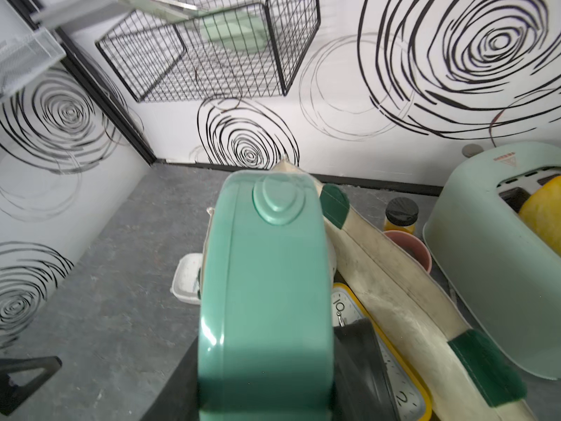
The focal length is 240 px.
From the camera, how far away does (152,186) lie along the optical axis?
732 mm

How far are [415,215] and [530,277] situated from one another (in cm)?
13.1

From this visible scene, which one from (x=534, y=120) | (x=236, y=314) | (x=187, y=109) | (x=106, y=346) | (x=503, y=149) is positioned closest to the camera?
(x=236, y=314)

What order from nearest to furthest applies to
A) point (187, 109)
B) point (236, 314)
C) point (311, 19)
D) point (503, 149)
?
point (236, 314), point (503, 149), point (311, 19), point (187, 109)

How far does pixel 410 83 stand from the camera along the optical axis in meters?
0.400

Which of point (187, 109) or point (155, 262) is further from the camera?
point (187, 109)

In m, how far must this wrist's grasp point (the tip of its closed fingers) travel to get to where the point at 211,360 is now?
0.034

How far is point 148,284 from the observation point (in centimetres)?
52.4

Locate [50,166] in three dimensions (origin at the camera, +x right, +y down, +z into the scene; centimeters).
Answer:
(-62.9, -11.2, 59.1)

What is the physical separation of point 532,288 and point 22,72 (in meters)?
0.926

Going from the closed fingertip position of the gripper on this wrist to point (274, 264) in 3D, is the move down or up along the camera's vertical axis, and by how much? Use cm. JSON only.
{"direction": "up", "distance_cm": 3.5}

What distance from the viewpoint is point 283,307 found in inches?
2.68

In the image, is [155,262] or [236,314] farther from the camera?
[155,262]

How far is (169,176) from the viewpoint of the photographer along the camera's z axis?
73.8 cm

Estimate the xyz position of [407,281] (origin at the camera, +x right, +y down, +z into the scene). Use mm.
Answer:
(111, 59, 217)

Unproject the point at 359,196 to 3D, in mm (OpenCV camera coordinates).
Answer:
(169, -28, 528)

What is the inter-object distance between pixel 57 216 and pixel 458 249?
923 millimetres

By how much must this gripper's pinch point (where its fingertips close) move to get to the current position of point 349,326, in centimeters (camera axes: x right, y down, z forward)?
(7.0, 5.0, 12.9)

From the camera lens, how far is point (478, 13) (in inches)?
12.33

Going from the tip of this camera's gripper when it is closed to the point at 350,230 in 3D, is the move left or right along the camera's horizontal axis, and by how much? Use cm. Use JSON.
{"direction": "right", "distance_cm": 8.0}

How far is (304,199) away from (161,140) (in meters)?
0.841

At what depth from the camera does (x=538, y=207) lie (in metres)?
0.268

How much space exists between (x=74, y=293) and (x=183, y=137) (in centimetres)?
49.7

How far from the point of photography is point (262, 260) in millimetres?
72

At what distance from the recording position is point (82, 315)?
520 millimetres

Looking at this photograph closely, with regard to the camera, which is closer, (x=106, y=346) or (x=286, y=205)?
(x=286, y=205)

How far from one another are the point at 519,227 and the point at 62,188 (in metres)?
0.943
